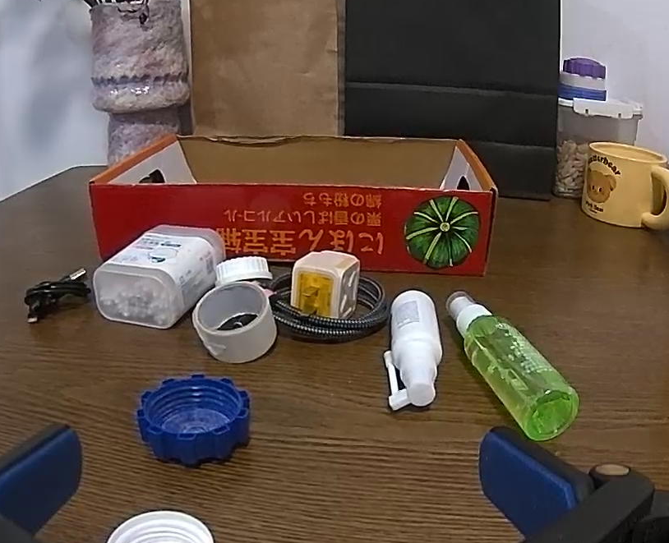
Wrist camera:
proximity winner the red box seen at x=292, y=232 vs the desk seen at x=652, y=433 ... desk
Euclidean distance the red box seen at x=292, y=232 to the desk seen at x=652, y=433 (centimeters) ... 31
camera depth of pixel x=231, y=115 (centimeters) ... 81
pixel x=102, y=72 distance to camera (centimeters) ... 75
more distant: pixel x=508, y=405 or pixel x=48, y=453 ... pixel x=508, y=405
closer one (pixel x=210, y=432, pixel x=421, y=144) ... pixel x=210, y=432
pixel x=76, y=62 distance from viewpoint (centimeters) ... 88
